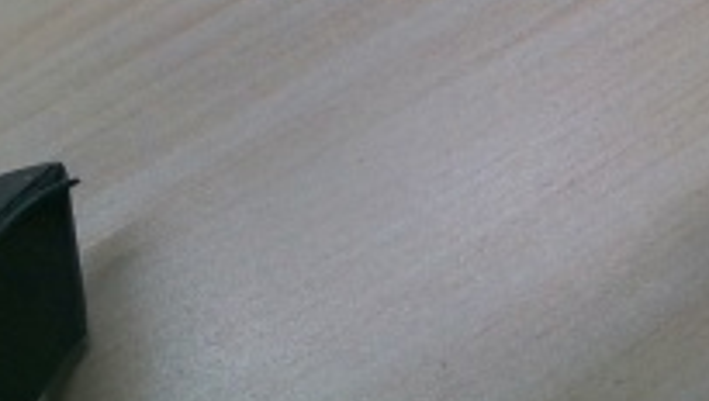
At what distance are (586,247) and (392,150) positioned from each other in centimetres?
3.1

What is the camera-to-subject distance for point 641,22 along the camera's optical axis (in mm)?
119

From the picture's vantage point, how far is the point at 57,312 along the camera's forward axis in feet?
0.28

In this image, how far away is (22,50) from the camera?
0.390 feet

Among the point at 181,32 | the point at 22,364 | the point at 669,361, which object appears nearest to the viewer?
the point at 22,364

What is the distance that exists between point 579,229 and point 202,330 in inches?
2.11

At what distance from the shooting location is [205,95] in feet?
0.38

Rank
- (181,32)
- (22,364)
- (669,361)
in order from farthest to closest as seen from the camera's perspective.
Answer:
(181,32), (669,361), (22,364)

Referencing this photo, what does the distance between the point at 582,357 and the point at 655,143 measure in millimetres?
34

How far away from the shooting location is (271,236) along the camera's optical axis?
0.11m

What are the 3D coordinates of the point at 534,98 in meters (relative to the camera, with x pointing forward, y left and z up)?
(0.114, -0.028, 0.016)

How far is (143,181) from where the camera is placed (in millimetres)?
110

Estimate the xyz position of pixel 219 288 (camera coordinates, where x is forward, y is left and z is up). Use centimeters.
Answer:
(10.4, 1.8, -1.2)

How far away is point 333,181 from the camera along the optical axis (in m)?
0.11

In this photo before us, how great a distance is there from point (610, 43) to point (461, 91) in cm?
2.6

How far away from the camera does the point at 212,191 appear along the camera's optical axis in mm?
109

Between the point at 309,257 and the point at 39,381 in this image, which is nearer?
the point at 39,381

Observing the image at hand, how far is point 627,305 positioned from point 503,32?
0.05 meters

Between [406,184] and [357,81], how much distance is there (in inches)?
0.74

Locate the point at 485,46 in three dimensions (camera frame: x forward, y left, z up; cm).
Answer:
(11.8, -2.1, 2.5)

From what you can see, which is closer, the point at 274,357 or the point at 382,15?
the point at 274,357

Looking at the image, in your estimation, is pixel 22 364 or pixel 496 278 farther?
pixel 496 278

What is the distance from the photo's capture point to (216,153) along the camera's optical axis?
11.1 centimetres
